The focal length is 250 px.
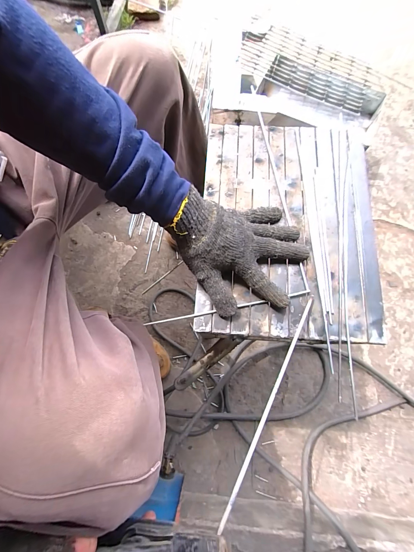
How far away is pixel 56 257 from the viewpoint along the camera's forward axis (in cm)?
29.7

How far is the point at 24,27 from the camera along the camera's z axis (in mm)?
161

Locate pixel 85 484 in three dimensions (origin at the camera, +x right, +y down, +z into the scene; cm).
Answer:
(-7.3, 12.6, 14.9)

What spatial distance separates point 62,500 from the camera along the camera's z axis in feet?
0.472

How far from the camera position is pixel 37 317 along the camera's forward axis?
20.9 cm

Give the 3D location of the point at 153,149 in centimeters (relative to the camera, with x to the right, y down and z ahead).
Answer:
(-5.2, -12.4, 24.3)

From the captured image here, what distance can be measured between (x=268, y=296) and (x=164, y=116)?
1.003 ft

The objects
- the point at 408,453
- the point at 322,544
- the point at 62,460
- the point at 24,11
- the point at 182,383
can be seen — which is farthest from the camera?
the point at 408,453

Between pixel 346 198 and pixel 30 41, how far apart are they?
401mm

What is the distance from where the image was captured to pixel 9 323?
0.668ft

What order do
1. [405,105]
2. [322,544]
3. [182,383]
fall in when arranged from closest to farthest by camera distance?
1. [182,383]
2. [322,544]
3. [405,105]

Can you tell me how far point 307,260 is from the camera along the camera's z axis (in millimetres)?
351

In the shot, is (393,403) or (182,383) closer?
(182,383)

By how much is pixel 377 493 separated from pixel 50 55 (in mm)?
963

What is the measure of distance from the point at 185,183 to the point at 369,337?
1.001 ft

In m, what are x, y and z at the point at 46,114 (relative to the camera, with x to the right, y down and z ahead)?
(-0.123, -0.124, 0.189)

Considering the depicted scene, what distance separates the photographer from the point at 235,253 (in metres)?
0.309

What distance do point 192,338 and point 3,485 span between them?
0.579 m

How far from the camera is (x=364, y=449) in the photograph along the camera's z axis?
631 millimetres

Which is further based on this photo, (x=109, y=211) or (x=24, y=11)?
(x=109, y=211)

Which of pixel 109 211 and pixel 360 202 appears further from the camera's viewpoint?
pixel 109 211

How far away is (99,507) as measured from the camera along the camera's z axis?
156 mm

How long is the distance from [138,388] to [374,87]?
3.353 feet
